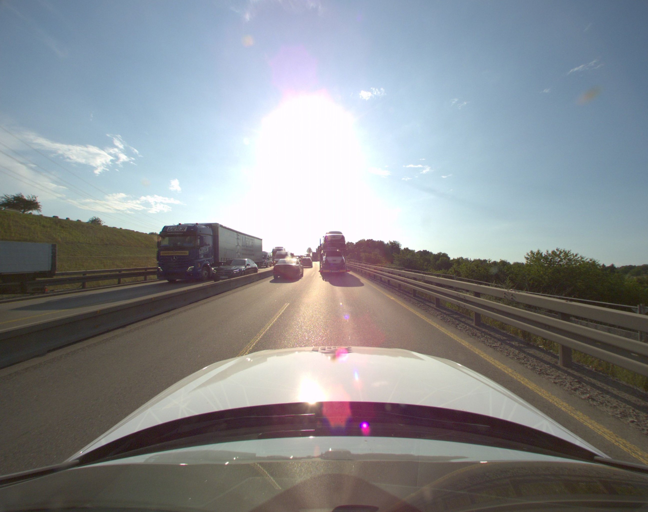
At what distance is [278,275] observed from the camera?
16.1m

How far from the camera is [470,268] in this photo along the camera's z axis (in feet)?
114

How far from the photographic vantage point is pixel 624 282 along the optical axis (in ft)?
106

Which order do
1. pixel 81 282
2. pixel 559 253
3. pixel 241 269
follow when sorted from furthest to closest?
1. pixel 559 253
2. pixel 241 269
3. pixel 81 282

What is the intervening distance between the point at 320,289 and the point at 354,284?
268cm

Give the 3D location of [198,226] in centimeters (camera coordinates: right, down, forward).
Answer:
(-836, -178, 1559)

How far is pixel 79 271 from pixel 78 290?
2.91ft

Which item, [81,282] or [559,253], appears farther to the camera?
[559,253]

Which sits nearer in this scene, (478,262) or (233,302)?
(233,302)

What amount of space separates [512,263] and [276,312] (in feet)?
118

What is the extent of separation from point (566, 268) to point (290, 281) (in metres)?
37.4

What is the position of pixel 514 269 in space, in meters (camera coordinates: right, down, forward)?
(25.92, 2.01, 33.88)

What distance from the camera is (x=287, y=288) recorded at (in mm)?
12127

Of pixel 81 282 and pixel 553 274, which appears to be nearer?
pixel 81 282

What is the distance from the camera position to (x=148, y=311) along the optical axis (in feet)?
20.5

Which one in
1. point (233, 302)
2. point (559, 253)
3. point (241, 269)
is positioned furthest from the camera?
point (559, 253)

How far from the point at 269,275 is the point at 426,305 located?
47.2 ft

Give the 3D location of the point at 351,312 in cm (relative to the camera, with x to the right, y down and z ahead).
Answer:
(61, 154, 655)

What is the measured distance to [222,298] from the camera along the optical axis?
930cm

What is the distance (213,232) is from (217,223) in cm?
72

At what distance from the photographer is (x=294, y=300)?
8.49 m

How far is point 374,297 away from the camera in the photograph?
9.04 metres

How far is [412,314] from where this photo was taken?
6.38 meters
